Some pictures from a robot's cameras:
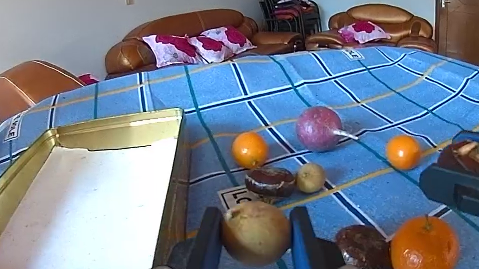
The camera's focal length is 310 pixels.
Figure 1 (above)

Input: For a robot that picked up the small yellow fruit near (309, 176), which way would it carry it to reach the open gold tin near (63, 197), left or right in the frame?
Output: Left
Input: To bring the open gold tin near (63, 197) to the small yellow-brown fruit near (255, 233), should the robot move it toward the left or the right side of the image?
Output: Right
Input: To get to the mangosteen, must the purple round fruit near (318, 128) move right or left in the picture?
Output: Right
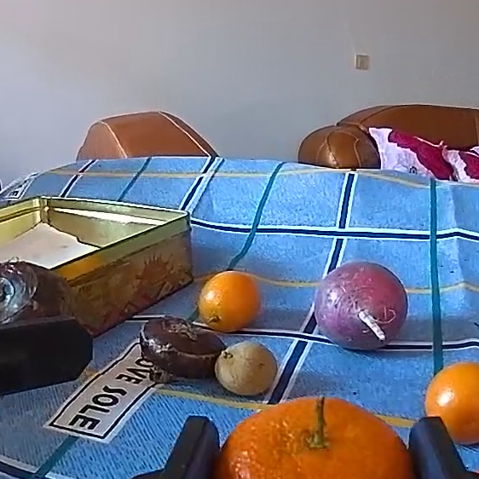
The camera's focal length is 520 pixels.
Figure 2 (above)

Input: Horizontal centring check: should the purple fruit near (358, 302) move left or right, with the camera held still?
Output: Left
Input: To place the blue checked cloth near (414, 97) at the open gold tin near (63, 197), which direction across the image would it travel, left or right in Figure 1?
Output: Left
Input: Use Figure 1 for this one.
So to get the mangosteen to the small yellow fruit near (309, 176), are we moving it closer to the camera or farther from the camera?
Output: Farther
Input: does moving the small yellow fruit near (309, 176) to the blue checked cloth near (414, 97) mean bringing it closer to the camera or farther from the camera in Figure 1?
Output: Farther
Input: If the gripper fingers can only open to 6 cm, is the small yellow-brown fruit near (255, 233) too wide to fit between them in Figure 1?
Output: No
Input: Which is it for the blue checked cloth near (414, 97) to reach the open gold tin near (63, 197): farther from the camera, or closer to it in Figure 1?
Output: Closer
